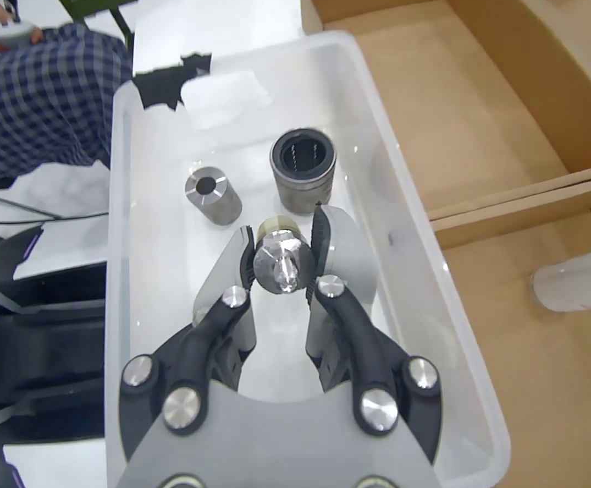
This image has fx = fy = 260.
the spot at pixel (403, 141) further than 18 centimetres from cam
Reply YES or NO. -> YES
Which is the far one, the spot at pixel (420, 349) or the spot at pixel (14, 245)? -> spot at pixel (14, 245)
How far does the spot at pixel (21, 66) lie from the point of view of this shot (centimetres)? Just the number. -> 32.9
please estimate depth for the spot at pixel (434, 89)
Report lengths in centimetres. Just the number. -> 28.1
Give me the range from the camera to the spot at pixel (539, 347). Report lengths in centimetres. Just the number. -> 20.8
